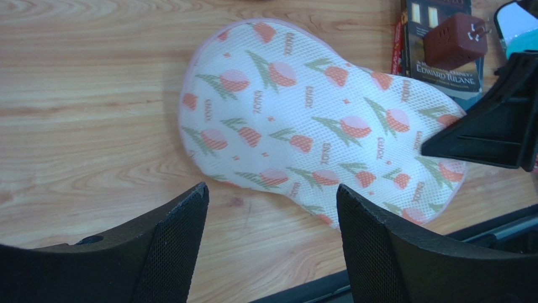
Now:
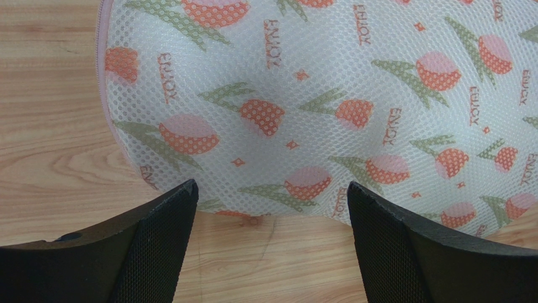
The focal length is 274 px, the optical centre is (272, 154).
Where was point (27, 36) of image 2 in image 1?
[109, 108]
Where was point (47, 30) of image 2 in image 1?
[119, 104]
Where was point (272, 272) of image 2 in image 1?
[253, 236]
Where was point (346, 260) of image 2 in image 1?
[299, 225]
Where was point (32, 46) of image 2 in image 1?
[111, 112]
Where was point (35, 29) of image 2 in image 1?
[113, 104]
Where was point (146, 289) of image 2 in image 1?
on the gripper
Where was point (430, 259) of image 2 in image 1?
on the gripper
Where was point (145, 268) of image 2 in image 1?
on the gripper
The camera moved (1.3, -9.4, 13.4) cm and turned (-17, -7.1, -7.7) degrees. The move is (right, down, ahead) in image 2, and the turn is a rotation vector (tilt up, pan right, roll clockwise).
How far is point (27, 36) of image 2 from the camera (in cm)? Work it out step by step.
Match in image 1: (109, 108)
Lens distortion: small
Without the rotation = (109, 108) rotated by (17, 7.1, 7.7) degrees = (151, 2)
Disparity in x = 151 - 27 = 124 px
Pixels from centre = 151 - 272 = -121 px
Depth = (focal length · move right - pixels from centre · move ahead) / disparity = (274 · 1.3 - (-121) · 13.4) / 124 = (356.2 - (-1621.4)) / 124 = 1977.6 / 124 = 15.9 cm
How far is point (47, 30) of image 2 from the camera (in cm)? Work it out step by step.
Match in image 1: (119, 104)
Lens distortion: small
Without the rotation = (119, 104) rotated by (17, 7.1, 7.7) degrees = (160, -1)
Disparity in x = 160 - 47 = 113 px
Pixels from centre = 160 - 272 = -112 px
Depth = (focal length · move right - pixels from centre · move ahead) / disparity = (274 · 1.3 - (-112) · 13.4) / 113 = (356.2 - (-1500.8)) / 113 = 1857 / 113 = 16.4 cm
